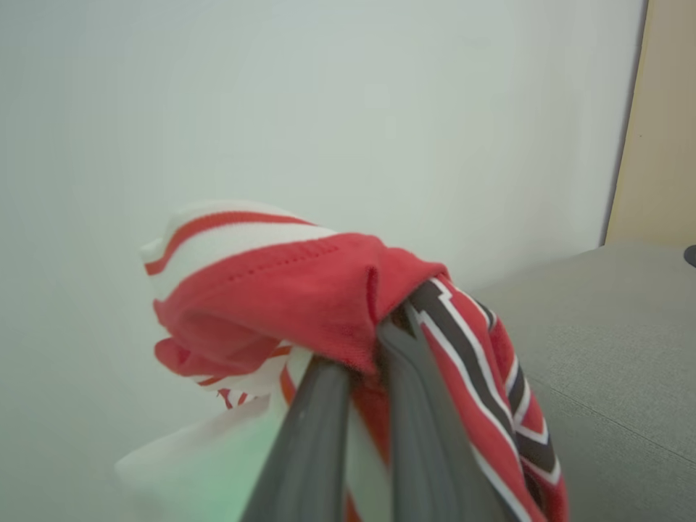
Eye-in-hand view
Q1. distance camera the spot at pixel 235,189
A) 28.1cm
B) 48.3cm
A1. B)

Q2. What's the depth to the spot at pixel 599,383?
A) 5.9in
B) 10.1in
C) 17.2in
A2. C)

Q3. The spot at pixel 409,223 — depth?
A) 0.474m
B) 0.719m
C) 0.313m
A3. B)

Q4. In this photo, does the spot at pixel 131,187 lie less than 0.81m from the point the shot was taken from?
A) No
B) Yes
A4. B)

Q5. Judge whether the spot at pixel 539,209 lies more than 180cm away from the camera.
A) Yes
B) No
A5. B)

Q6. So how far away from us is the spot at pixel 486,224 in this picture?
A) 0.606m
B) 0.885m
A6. B)

